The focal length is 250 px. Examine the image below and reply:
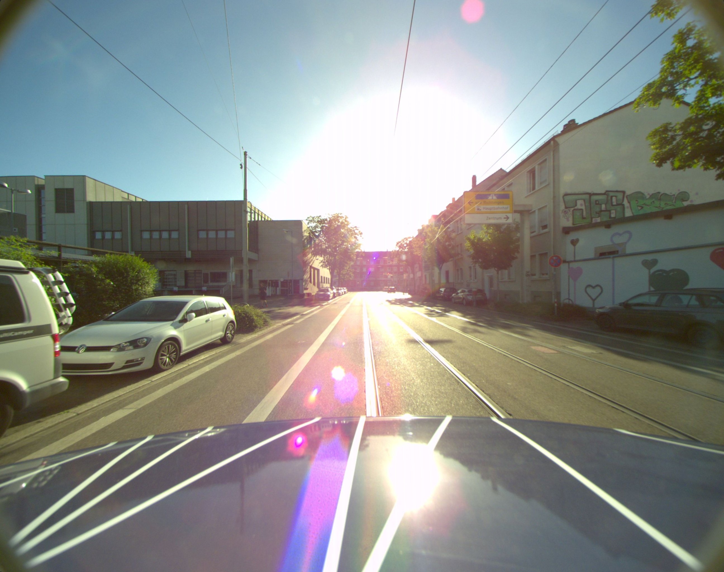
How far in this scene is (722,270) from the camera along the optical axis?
8579mm

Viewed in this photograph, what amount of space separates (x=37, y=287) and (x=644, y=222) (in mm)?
18653

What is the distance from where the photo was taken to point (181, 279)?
38990 millimetres

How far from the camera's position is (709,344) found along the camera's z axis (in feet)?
20.5

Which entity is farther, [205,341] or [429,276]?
[429,276]

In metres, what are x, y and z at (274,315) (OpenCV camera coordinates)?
(-5.41, 1.62, 15.43)

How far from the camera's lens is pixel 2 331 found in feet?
9.04

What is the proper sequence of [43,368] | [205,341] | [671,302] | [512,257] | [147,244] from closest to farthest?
[43,368]
[205,341]
[671,302]
[512,257]
[147,244]

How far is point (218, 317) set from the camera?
7.26 meters

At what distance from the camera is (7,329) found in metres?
2.77

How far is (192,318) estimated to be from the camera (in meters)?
6.27

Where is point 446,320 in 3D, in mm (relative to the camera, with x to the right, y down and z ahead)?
(3949, 1508, 12084)

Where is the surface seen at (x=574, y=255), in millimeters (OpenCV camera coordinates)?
(12479, -1937, 14996)

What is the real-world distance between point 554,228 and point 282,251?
33.6 metres

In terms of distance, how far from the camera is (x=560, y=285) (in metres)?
15.7

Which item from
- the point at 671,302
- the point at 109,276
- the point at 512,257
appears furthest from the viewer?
the point at 512,257

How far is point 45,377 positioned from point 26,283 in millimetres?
1194

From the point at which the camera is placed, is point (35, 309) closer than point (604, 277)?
Yes

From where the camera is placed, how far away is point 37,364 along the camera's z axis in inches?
118

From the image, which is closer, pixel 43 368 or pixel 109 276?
pixel 43 368

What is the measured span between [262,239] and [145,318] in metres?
34.9

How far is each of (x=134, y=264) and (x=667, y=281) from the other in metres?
20.4

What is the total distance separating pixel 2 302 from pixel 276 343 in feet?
18.3
